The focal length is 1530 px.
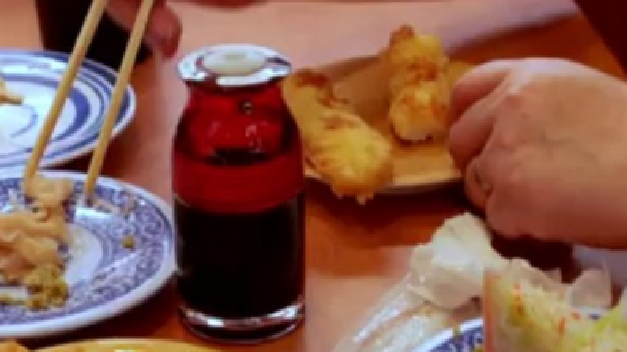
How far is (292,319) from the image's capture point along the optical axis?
35.7 inches

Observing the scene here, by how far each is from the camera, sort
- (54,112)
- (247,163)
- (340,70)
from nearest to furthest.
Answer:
(247,163) → (54,112) → (340,70)

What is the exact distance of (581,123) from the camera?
972mm

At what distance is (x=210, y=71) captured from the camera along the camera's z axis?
0.85 m

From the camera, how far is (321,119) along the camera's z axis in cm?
110

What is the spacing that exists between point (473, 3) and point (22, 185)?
1.78 ft

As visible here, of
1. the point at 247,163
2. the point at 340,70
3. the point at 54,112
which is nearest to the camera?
the point at 247,163

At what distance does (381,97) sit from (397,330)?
0.32 meters

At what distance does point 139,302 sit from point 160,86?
39cm

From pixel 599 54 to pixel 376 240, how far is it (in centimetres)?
38

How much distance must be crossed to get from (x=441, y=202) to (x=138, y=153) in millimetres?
234

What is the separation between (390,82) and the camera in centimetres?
117

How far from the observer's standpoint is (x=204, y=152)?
0.86m

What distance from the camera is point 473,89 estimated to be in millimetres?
1062

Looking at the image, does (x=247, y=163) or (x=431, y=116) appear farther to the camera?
(x=431, y=116)

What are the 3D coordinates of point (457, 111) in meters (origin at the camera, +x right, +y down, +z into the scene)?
(0.10, -0.05, 1.07)

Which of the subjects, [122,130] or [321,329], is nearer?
[321,329]

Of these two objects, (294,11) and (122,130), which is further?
(294,11)

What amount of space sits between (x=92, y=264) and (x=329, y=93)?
0.89ft

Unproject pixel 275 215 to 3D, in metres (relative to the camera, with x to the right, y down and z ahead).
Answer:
(-0.02, 0.02, 0.87)

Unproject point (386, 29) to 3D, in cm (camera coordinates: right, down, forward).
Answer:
(6, -13, 136)

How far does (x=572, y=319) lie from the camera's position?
2.63ft

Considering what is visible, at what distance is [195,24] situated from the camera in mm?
1393
